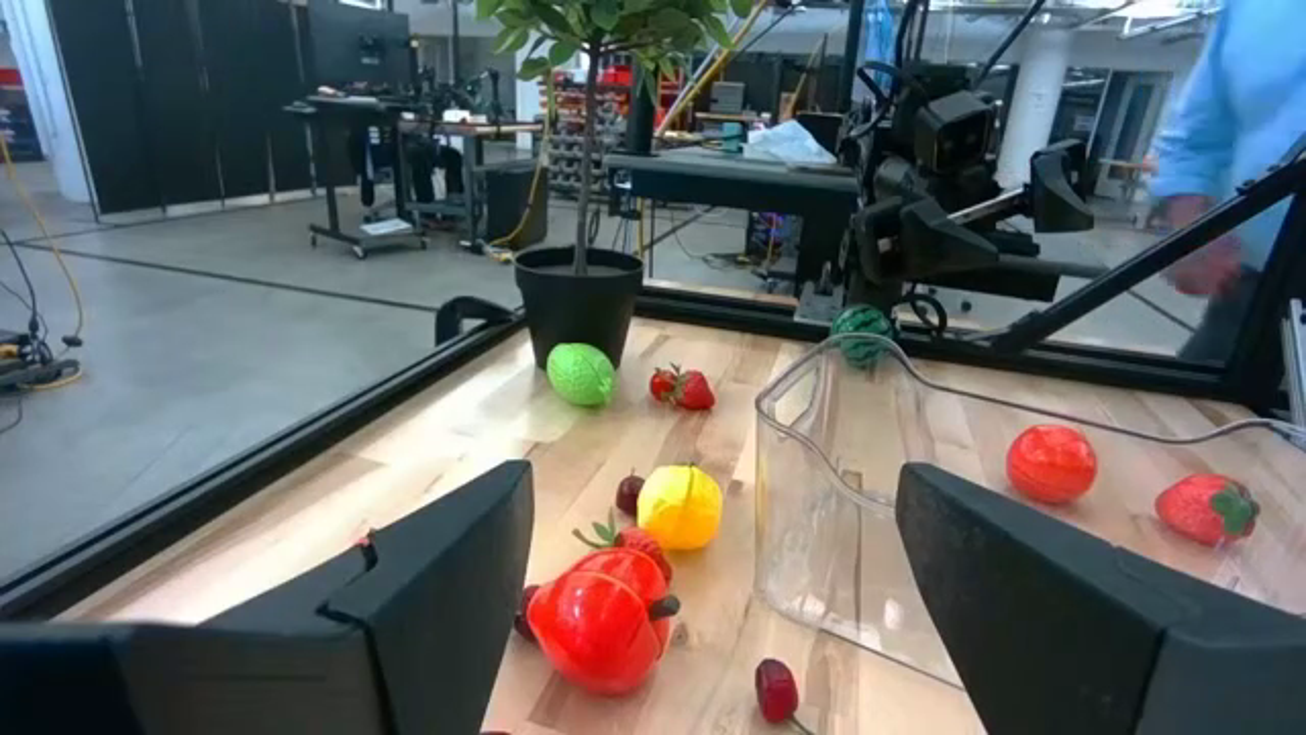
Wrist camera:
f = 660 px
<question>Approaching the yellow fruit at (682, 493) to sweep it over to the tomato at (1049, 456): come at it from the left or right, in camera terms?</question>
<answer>left</answer>
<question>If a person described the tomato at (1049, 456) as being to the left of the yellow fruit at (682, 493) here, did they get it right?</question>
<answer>no</answer>
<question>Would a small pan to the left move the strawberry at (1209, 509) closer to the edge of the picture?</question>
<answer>yes</answer>
